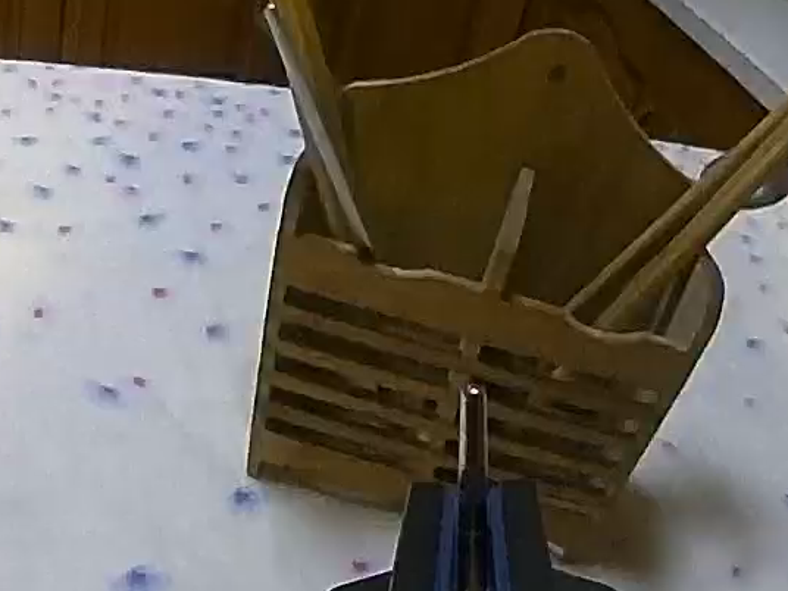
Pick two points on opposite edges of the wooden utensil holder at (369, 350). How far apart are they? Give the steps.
Physical span ≈ 14.1 cm
Edge pixels: (266, 316), (666, 409)
Span in the image = √((666 - 266)² + (409 - 316)²) = 411 px
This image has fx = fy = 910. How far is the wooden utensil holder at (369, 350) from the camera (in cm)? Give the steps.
Depth = focal length × physical span / span in the image = 910 × 14.1 / 411 = 31.2 cm
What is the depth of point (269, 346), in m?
0.311
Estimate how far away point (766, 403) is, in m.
0.477
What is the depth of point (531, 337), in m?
0.296
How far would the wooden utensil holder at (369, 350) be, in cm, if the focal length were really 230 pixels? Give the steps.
Depth = focal length × physical span / span in the image = 230 × 14.1 / 411 = 7.9 cm
